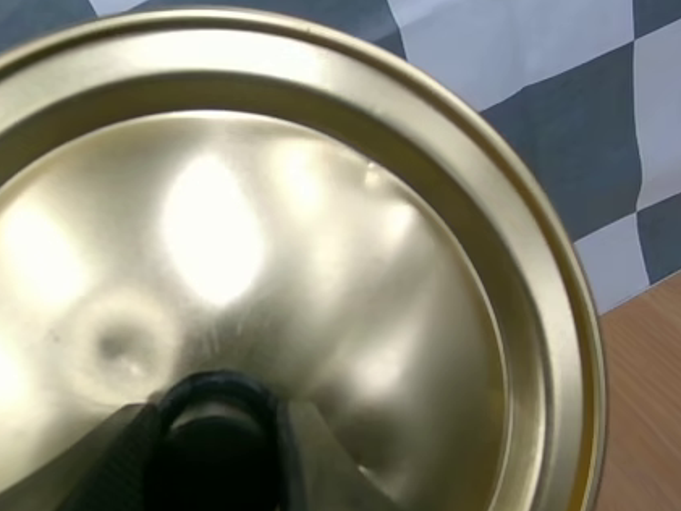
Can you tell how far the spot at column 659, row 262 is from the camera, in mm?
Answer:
579 mm.
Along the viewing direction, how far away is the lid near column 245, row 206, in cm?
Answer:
15.5 cm.
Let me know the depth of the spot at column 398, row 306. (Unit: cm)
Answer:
16.1 cm.
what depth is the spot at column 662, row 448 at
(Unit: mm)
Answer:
487 mm.
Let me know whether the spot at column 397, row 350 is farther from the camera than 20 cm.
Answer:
No.
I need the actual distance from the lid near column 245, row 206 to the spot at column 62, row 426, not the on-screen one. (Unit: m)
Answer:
0.070 m.
